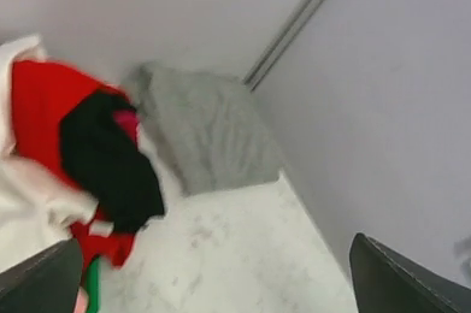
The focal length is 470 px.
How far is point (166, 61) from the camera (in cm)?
89.0
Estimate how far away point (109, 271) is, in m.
0.656
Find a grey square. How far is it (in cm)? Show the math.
Pixel: (206, 124)
Endpoints: (180, 71), (237, 188)
Span in pixels = √((237 - 180)² + (188 - 71)²) = 130 px
Real span ≈ 25.3 cm
Depth = focal length · real span / span in pixels = 470 · 25.3 / 130 = 91.5 cm
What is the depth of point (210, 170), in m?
0.811
